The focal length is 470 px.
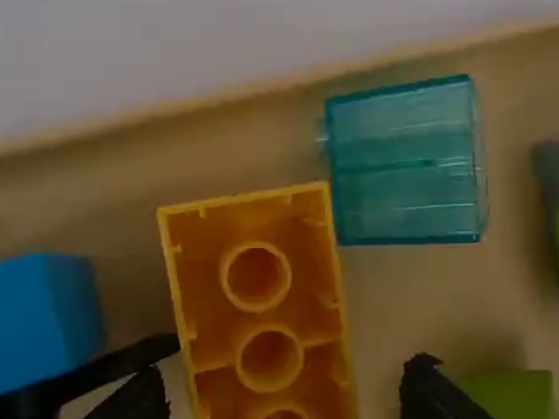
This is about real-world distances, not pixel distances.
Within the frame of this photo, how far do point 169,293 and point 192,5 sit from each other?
0.216 feet

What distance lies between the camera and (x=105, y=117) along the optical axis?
0.096 m

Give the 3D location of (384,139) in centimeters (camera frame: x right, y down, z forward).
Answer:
(2.3, -1.5, 10.1)

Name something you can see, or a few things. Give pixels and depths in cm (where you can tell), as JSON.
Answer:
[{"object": "clear teal block", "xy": [406, 167]}, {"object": "yellow brick", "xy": [270, 342], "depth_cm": 8.7}]

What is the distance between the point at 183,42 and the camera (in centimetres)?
10.7

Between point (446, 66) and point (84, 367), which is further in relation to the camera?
point (446, 66)

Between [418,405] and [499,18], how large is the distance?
0.100m

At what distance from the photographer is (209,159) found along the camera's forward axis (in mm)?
109

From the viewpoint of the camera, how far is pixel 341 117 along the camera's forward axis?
0.102 meters

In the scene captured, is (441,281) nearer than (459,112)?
No

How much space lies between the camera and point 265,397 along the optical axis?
84 mm

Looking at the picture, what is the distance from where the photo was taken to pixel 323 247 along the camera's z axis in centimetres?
8.3

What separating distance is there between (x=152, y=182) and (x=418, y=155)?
5.9cm

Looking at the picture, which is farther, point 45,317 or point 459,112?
point 459,112

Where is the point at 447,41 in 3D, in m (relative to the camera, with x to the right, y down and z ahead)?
(0.040, -0.040, 0.112)

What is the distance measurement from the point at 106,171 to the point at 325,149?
5.1 cm

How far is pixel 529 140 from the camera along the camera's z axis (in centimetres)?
12.6

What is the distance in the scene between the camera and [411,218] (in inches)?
3.95
